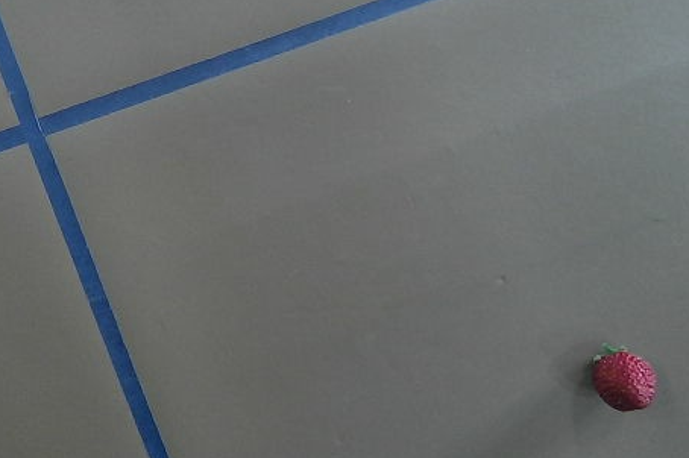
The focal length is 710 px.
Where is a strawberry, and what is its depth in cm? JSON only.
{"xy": [624, 379], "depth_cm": 36.2}
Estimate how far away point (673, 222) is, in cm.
38.5
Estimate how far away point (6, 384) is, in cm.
36.7
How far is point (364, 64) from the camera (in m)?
0.370
